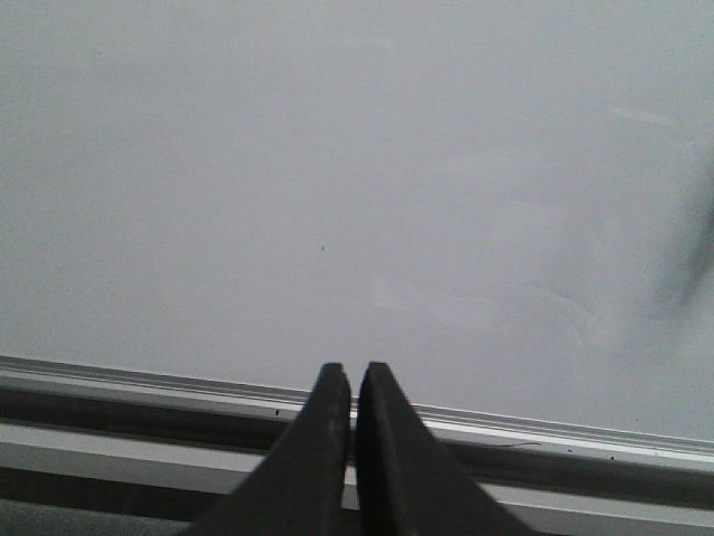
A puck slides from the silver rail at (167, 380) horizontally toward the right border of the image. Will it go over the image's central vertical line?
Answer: Yes.
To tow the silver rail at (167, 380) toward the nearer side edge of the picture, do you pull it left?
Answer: Yes.
